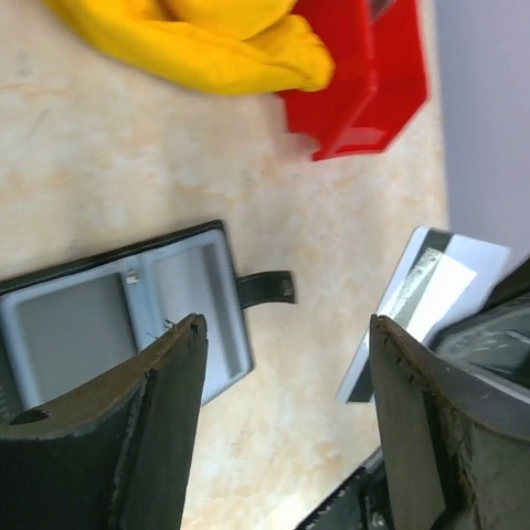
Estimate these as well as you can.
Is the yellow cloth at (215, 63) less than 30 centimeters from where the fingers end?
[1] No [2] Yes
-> 2
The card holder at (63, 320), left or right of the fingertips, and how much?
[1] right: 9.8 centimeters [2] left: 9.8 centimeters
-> 2
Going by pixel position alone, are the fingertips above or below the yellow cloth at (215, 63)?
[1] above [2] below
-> 2
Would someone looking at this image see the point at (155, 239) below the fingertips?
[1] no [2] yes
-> 1
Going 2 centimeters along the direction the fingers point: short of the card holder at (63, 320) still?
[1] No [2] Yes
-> 2
